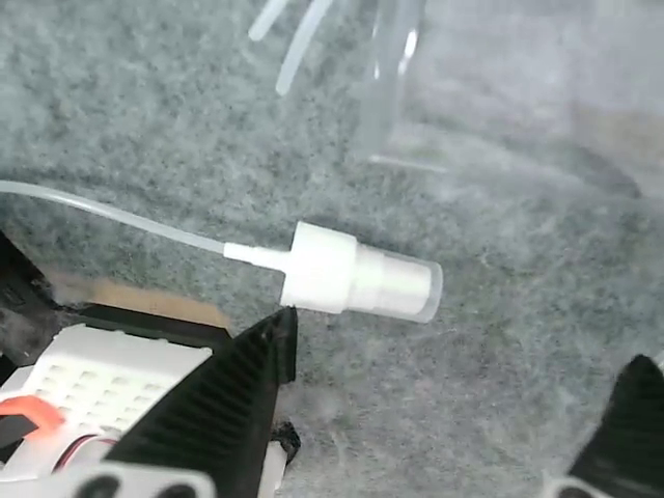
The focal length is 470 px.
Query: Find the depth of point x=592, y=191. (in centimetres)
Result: 11.6 cm
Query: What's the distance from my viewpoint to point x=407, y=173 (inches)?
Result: 4.7 in
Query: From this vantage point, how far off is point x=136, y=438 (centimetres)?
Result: 8.3 cm
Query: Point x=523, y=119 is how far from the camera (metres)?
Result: 0.108 m
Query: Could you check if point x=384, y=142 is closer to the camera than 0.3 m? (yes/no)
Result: Yes
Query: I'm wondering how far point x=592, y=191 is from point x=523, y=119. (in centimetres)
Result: 2.7 cm
